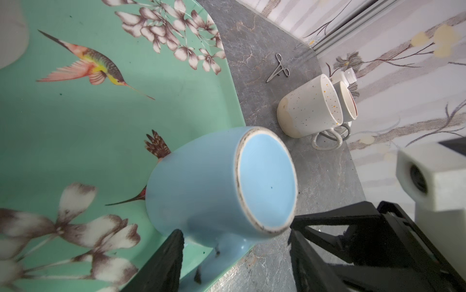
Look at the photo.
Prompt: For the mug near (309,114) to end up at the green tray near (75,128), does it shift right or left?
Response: left

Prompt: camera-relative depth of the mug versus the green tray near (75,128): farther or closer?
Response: farther

